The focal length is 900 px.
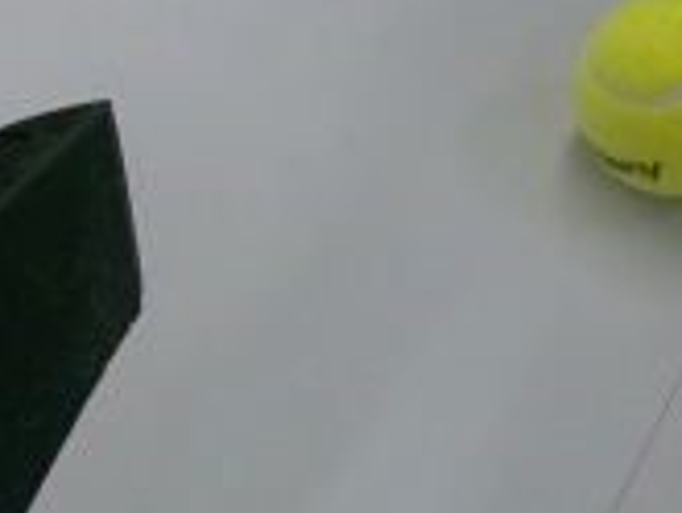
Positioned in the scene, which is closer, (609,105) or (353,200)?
(609,105)

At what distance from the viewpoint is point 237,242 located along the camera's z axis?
27.5 centimetres

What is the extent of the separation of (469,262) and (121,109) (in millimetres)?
125

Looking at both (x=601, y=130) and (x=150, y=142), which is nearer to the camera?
(x=601, y=130)

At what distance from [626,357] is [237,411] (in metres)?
0.112

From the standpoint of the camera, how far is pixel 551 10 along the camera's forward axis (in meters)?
0.345

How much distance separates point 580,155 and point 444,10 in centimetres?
8.4

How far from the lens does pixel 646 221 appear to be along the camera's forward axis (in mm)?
286

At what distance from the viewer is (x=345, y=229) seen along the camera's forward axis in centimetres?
27.9

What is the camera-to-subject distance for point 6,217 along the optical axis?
0.077 meters

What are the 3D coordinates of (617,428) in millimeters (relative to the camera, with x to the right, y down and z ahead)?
(77, 48, 243)

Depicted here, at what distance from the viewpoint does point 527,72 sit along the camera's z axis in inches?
12.75

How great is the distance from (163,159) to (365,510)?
130 mm

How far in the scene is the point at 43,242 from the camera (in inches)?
3.23

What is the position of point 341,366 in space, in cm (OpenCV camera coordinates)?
(0.1, 3.0, 25.2)

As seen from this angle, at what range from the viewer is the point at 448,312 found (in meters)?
0.263

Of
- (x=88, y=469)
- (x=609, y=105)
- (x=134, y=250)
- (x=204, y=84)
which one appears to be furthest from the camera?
(x=204, y=84)

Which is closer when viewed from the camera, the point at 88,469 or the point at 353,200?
the point at 88,469

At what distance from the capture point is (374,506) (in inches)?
9.02

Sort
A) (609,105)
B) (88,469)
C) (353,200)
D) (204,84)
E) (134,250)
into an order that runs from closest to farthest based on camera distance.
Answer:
(134,250)
(88,469)
(609,105)
(353,200)
(204,84)

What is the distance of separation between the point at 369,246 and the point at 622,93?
89mm

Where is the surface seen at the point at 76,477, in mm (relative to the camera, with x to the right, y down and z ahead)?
(-63, 54, 232)

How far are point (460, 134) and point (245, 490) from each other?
0.458 feet
